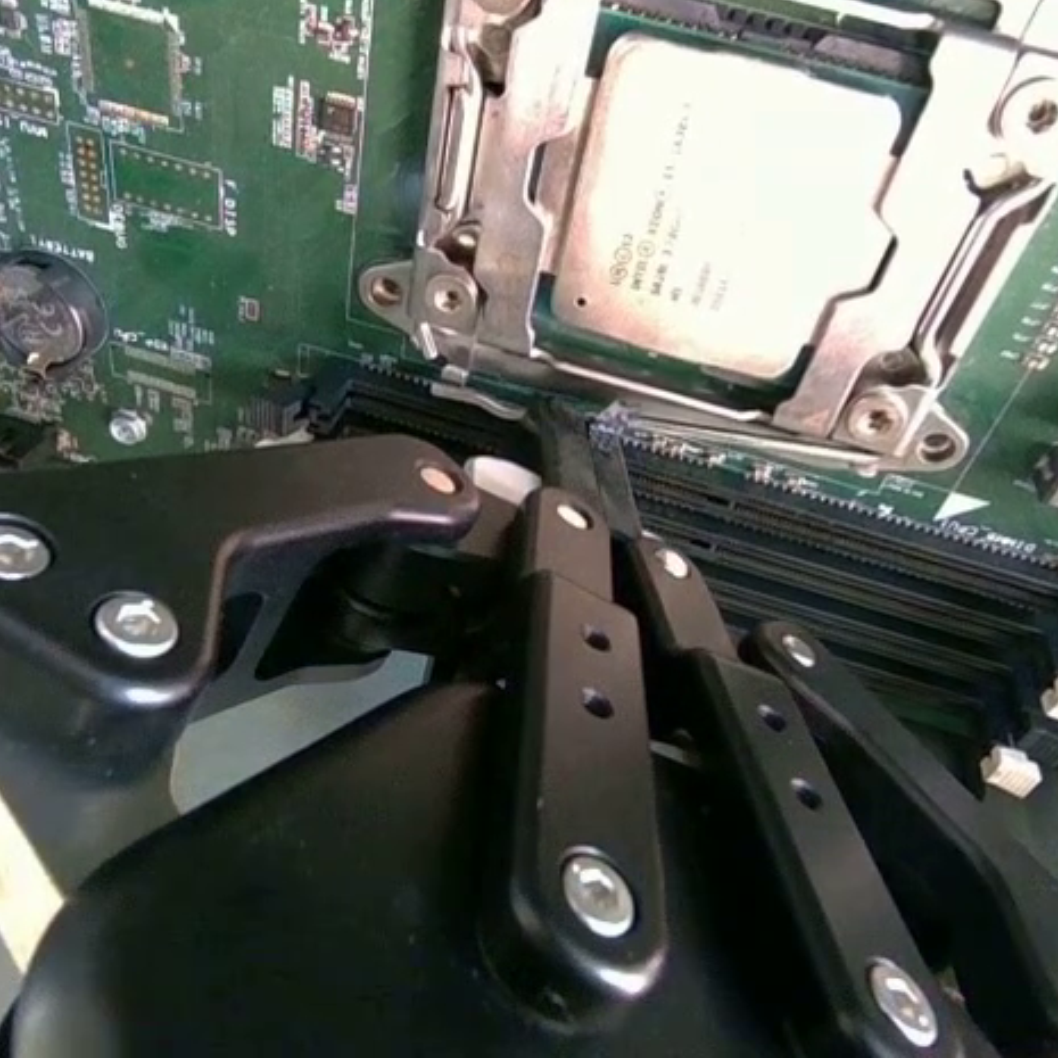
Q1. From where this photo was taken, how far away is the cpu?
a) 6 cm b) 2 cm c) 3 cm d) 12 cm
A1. d)

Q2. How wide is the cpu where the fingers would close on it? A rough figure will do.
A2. 4 cm

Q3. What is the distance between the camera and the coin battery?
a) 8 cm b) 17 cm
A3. b)

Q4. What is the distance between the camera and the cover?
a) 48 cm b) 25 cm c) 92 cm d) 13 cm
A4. d)

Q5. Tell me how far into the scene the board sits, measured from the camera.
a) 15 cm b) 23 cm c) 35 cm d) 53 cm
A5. a)

